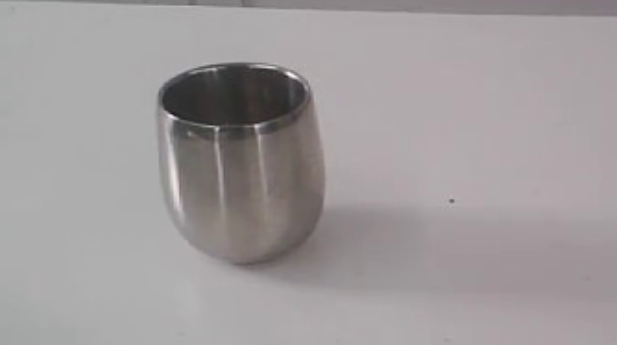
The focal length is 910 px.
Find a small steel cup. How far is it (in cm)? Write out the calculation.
Position in the image: (233, 222)
Opposite edges: (233, 63), (251, 263)
Apparent span = √((251 - 233)² + (263 - 63)²) = 201 px
Actual span ≈ 9.8 cm
Distance from the camera = focal length · actual span / apparent span = 910 · 9.8 / 201 = 44.4 cm
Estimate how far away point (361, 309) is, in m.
0.411
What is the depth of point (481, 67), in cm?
62.9
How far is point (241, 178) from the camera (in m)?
0.397
